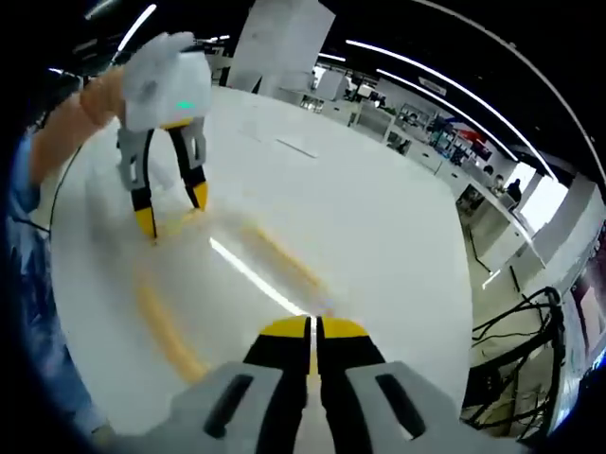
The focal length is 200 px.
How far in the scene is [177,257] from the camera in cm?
17.7

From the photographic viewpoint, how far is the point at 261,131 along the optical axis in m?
0.52

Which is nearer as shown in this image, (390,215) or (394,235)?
(394,235)

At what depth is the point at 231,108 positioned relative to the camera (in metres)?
0.67

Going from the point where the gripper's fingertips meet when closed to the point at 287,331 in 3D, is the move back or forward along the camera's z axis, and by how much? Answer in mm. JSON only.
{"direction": "back", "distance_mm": 36}

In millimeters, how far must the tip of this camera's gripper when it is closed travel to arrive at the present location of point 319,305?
73

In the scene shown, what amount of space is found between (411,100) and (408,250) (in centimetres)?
565.9

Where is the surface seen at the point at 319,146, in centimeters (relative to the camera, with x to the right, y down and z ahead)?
(1.6, -24.6, 55.5)

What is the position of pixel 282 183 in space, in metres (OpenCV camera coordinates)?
(-0.055, -0.079, 0.340)

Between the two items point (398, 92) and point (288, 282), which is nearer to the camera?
point (288, 282)

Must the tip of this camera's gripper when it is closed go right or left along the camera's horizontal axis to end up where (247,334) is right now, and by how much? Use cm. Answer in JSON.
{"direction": "left", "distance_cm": 7.0}

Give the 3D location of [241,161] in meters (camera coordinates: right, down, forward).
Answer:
(-0.142, -0.134, 0.359)

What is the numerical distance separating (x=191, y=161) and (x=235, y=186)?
0.402 feet

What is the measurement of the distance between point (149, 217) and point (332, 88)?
8.843 ft

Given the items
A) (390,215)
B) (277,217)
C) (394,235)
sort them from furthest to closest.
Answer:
(390,215) > (394,235) > (277,217)

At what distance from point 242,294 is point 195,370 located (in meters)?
0.09

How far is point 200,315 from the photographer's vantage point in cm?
14.7

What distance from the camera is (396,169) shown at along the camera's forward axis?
0.65m

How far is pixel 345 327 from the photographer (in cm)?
9.4

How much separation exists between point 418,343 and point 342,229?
19.7cm

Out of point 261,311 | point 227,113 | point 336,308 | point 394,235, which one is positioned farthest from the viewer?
point 227,113

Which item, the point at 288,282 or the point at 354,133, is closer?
the point at 288,282

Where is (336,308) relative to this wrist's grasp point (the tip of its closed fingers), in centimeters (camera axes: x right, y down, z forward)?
(1.3, 2.9, 7.1)

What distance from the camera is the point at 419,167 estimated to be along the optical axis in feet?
2.80

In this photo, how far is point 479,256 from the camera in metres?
2.06

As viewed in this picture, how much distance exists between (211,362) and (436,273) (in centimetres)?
34.9

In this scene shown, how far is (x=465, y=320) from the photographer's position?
233 millimetres
